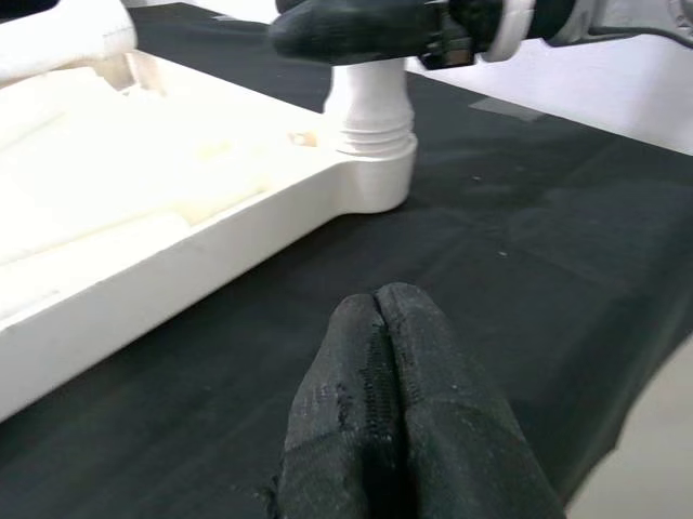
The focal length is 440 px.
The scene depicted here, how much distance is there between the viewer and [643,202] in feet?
0.997

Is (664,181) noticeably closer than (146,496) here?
No

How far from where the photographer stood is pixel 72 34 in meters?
0.386

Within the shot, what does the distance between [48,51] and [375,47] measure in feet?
1.112

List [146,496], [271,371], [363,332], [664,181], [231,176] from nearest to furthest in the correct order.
[363,332] → [146,496] → [271,371] → [231,176] → [664,181]

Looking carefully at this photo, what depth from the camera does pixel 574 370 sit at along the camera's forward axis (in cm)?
19.4

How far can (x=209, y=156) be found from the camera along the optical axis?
0.277m

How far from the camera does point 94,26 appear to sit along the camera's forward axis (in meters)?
0.387

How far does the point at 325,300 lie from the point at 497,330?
0.084 metres

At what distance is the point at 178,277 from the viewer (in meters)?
0.192

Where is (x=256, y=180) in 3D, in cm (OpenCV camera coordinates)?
(-5.4, -4.6, 25.0)

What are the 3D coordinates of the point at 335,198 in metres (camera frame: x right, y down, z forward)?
(-0.009, -0.036, 0.251)

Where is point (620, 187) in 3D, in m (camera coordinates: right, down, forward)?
(0.196, -0.054, 0.320)

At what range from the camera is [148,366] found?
0.611 feet

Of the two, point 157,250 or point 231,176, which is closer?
point 157,250

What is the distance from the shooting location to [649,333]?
0.695ft

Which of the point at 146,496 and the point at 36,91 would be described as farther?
the point at 36,91

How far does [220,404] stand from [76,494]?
0.053 meters

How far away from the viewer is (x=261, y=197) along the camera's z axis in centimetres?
21.1

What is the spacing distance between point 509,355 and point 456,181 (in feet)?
0.515

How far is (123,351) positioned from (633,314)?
0.796 ft

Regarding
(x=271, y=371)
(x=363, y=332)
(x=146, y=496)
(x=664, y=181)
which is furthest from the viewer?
(x=664, y=181)

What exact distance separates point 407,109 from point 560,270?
122mm
